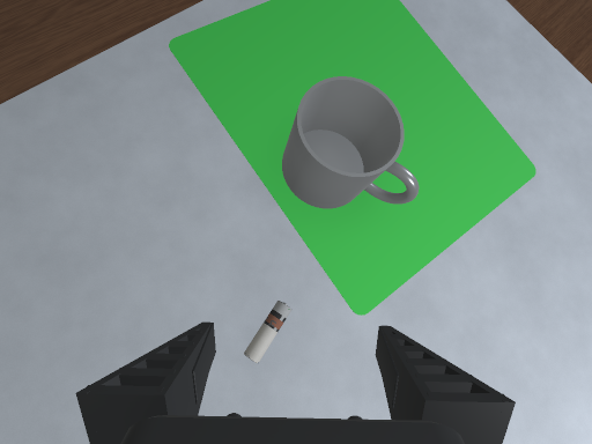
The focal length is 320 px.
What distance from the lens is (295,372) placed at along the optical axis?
0.882ft

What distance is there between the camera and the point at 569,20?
6.274ft

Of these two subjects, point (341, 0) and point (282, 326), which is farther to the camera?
point (341, 0)

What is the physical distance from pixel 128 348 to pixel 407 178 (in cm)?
25.6

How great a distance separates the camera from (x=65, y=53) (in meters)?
1.29

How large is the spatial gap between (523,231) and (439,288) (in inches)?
4.82

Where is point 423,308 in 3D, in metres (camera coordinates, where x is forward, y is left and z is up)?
(0.304, -0.120, -0.081)

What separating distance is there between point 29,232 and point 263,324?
201 millimetres

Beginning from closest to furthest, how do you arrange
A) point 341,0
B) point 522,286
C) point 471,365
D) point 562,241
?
point 471,365 → point 522,286 → point 562,241 → point 341,0

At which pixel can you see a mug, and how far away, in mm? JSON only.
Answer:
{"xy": [346, 142], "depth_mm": 329}

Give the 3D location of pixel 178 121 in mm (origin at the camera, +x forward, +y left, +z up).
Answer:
(306, 111, 95)

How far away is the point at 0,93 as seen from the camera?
1.20 meters

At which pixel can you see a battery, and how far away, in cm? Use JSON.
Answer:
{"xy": [267, 332], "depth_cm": 25.9}

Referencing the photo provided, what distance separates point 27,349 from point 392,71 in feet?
1.41

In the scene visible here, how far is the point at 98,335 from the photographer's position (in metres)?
0.25

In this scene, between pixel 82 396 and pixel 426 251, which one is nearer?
pixel 82 396

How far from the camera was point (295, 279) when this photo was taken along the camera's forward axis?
0.29m

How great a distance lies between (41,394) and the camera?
0.767 feet

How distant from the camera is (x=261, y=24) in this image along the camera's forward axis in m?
0.35
